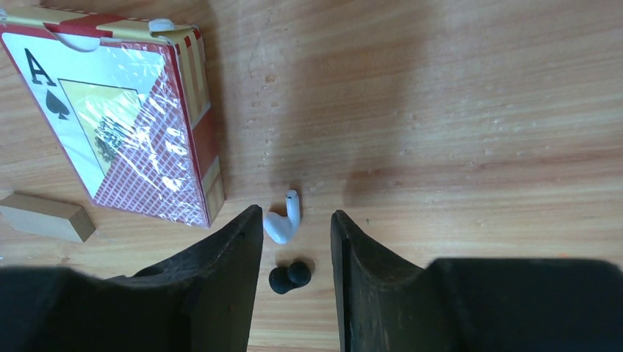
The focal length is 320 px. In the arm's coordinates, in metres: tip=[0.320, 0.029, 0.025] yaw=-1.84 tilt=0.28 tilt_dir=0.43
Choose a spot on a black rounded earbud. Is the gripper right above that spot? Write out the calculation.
Black rounded earbud: pixel (289, 277)
Spot straight below the gripper: (299, 199)
Gap right in the picture ≈ -0.008 m
Gap up in the picture ≈ -0.062 m
Picture right, in the arm's axes = (cos(yaw), sin(yaw)) = (cos(-1.84), sin(-1.84)) = (-0.266, -0.964)
Picture up, in the arm's axes = (-sin(yaw), cos(yaw)) = (0.964, -0.266)
Move = gap right · picture right + gap up · picture up = -0.008 · (-0.266, -0.964) + (-0.062) · (0.964, -0.266) = (-0.058, 0.024) m
Goal = tip + move = (0.320, 0.029) + (-0.058, 0.024) = (0.262, 0.053) m
Distance to move = √((-0.058)² + 0.024²) = 0.063 m
Lined up (within 0.02 m)? 0.063 ≥ 0.02, so no
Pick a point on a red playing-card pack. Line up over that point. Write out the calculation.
Red playing-card pack: pixel (125, 117)
Spot straight below the gripper: (299, 199)
Gap right in the picture ≈ -0.063 m
Gap up in the picture ≈ 0.050 m
Picture right, in the arm's axes = (cos(yaw), sin(yaw)) = (cos(-1.84), sin(-1.84)) = (-0.266, -0.964)
Picture up, in the arm's axes = (-sin(yaw), cos(yaw)) = (0.964, -0.266)
Move = gap right · picture right + gap up · picture up = -0.063 · (-0.266, -0.964) + 0.050 · (0.964, -0.266) = (0.065, 0.047) m
Goal = tip + move = (0.320, 0.029) + (0.065, 0.047) = (0.385, 0.076) m
Distance to move = √(0.065² + 0.047²) = 0.080 m
Already lined up (within 0.02 m)? 0.080 ≥ 0.02, so no
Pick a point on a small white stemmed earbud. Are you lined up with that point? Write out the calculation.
Small white stemmed earbud: pixel (283, 220)
Spot straight below the gripper: (299, 199)
Gap right in the picture ≈ -0.009 m
Gap up in the picture ≈ -0.015 m
Picture right, in the arm's axes = (cos(yaw), sin(yaw)) = (cos(-1.84), sin(-1.84)) = (-0.266, -0.964)
Picture up, in the arm's axes = (-sin(yaw), cos(yaw)) = (0.964, -0.266)
Move = gap right · picture right + gap up · picture up = -0.009 · (-0.266, -0.964) + (-0.015) · (0.964, -0.266) = (-0.012, 0.013) m
Goal = tip + move = (0.320, 0.029) + (-0.012, 0.013) = (0.308, 0.042) m
Distance to move = √((-0.012)² + 0.013²) = 0.018 m
Lined up (within 0.02 m)? 0.018 < 0.02, so yes
